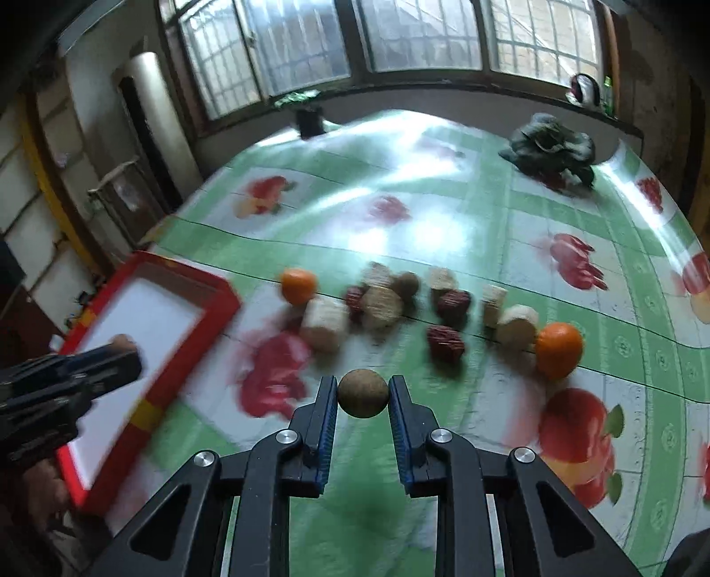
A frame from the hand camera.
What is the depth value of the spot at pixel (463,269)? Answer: That's 21.8 cm.
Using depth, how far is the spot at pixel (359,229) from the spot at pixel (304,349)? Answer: Somewhere around 15.1 cm.
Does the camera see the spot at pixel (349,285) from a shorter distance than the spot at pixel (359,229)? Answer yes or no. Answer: Yes.
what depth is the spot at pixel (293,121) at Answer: The camera is 120.5 cm from the spot at pixel (293,121).
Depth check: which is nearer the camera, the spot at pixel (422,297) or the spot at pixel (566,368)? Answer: the spot at pixel (566,368)
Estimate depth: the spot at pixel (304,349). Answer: Depth: 19.4 cm.
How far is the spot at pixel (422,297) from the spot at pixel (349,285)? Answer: Close to 5.7 cm.
